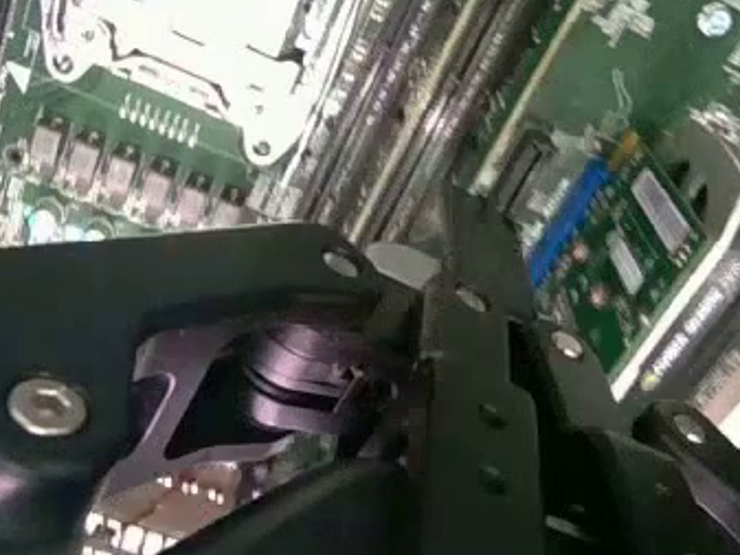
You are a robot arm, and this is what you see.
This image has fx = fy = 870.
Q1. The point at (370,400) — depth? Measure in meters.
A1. Approximately 0.117 meters.

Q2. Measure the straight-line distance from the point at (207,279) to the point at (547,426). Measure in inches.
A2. Around 1.8 inches, point to point.

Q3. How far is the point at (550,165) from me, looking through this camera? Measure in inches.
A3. Its depth is about 9.6 inches.

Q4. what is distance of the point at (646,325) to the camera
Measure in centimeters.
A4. 18.7 centimeters or so.

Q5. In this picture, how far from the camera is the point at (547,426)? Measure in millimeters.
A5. It's 109 millimeters away.

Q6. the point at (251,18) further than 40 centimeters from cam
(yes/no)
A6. no

